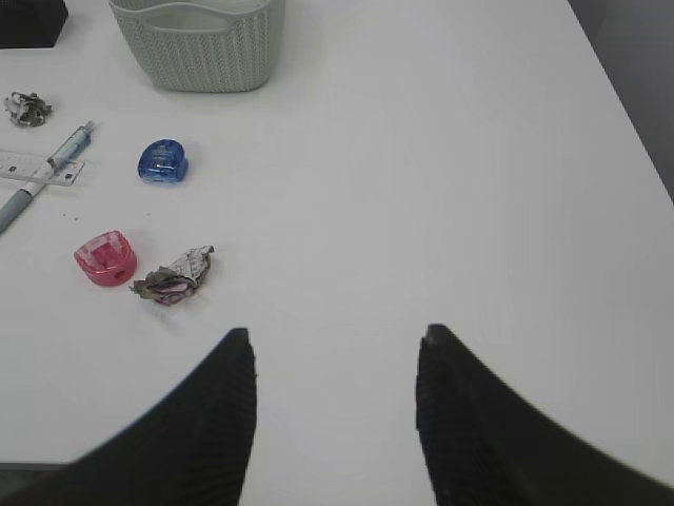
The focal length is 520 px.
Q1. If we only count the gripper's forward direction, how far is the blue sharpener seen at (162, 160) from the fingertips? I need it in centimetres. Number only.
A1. 33.5

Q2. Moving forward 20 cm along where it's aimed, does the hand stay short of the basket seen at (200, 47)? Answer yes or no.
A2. yes

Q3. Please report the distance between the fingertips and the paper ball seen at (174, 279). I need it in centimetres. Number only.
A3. 27.3

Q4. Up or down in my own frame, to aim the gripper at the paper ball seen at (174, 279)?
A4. down

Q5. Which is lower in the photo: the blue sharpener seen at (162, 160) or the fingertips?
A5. the fingertips

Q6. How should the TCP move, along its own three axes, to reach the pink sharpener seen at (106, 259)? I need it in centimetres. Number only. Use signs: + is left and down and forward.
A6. +16.3, +10.4, +24.6

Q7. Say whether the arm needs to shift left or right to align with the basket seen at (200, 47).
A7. left

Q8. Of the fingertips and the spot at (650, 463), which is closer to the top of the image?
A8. the fingertips

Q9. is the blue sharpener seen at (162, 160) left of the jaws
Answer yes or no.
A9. yes

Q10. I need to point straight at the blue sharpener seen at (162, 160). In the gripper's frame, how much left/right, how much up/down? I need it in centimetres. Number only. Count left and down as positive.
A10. +14.1, +5.4

